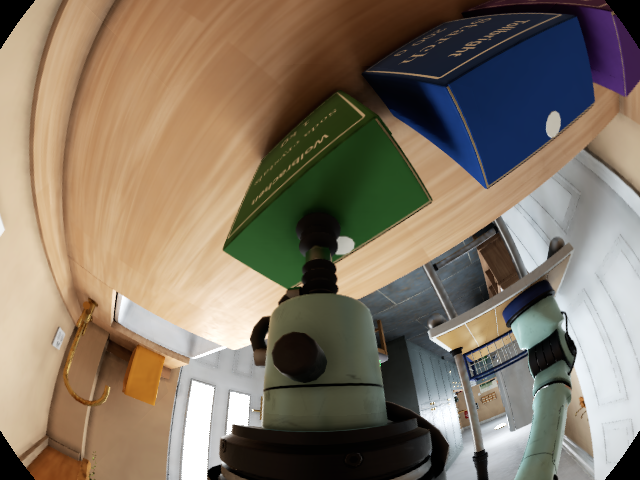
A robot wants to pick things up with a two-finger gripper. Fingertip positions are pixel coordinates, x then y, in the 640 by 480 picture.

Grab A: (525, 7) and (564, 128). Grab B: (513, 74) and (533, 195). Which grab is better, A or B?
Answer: A

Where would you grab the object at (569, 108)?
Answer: [[498, 11], [544, 150]]

